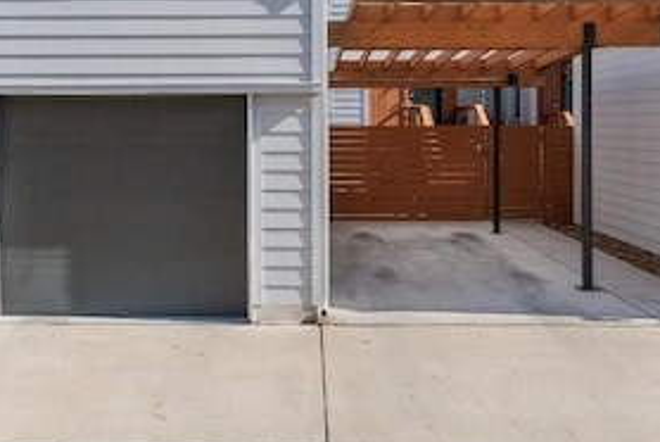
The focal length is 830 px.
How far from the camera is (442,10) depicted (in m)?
7.71

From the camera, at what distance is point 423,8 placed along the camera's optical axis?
7.59m

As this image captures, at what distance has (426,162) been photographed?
46.3 ft

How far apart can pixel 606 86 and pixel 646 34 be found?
3.91m

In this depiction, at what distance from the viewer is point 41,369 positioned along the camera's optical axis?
6.03 m

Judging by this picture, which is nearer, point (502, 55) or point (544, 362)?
point (544, 362)

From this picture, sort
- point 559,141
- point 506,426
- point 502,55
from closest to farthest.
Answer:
1. point 506,426
2. point 502,55
3. point 559,141

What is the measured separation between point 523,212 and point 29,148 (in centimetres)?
932

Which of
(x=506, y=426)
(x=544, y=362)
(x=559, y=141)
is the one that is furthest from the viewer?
(x=559, y=141)

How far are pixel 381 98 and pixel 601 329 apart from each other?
9704 millimetres

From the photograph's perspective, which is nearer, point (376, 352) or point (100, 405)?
point (100, 405)

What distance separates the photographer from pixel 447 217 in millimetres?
14219

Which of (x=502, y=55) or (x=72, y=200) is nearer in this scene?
(x=72, y=200)

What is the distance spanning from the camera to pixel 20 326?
7046mm

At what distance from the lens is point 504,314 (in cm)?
764

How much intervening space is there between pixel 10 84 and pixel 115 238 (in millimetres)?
1621

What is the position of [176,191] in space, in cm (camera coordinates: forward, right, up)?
(736, -137, 27)

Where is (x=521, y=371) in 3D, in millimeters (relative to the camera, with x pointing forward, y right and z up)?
(6140, 1374, -1077)

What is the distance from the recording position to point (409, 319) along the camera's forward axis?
7447 millimetres

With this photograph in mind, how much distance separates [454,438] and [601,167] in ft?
28.6

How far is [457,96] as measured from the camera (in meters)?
20.9

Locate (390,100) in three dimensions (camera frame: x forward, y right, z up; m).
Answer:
(16.44, 1.20, 2.40)

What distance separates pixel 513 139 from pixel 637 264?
172 inches
